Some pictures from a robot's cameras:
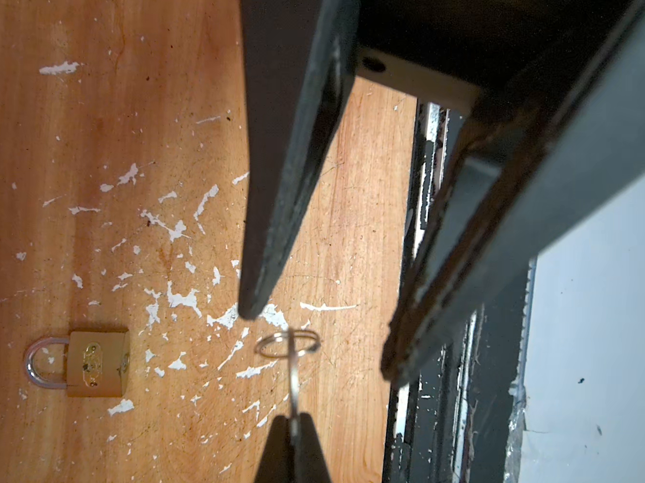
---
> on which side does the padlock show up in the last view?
Left.
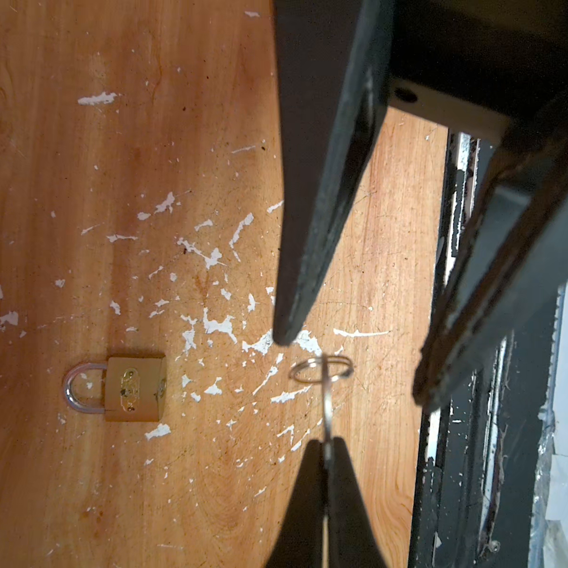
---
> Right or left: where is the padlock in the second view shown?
Left.
